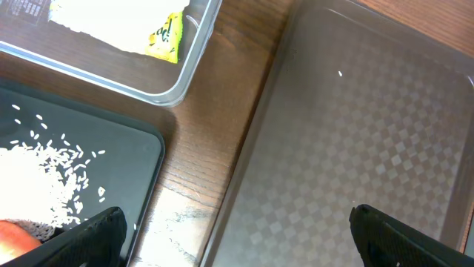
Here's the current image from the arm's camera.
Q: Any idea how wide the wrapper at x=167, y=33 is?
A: About 2.8cm across.
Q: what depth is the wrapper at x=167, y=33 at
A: It's roughly 24.2cm from the lens.
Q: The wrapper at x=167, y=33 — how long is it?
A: My estimate is 4.2cm.
